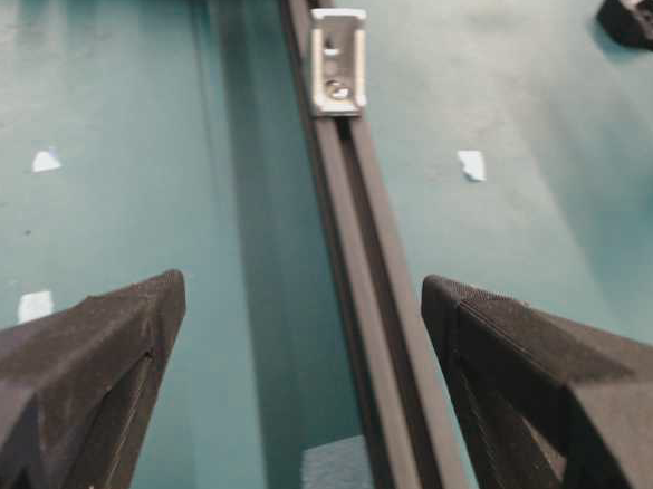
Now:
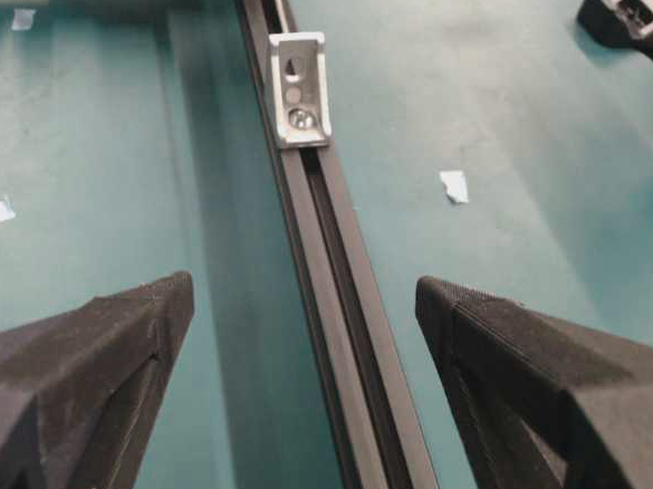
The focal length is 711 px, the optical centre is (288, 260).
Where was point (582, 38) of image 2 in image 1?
[600, 36]
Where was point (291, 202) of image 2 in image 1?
[324, 166]
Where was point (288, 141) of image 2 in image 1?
[323, 109]
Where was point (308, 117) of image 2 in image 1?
[344, 89]
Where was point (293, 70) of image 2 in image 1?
[331, 44]
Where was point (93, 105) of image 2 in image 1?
[134, 68]
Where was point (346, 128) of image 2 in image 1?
[376, 103]
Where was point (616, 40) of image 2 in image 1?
[633, 40]
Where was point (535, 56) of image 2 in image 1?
[554, 49]
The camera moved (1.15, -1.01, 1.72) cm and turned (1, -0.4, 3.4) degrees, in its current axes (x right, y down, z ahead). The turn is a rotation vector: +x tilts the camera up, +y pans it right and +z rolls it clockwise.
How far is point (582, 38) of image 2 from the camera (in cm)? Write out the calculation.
In image 1: (600, 36)
Lens distortion: small
With the camera's turn undone = (600, 36) rotated by (-1, 0.4, -3.4) degrees = (591, 31)
Disparity in x = 591 - 582 = 9 px, too small to triangulate
Depth by eye ≈ 37.1 cm
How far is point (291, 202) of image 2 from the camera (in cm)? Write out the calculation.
In image 1: (324, 166)
Lens distortion: small
With the camera's turn undone = (324, 166) rotated by (-1, 0.4, -3.4) degrees = (324, 176)
Disparity in x = 324 - 291 = 33 px
Pixels from centre = 324 - 288 = 36 px
Depth = (focal length * move right - pixels from centre * move ahead) / disparity = (711 * 1.15 - 36 * 1.72) / 33 = (817.65 - 61.92) / 33 = 755.73 / 33 = 22.9 cm
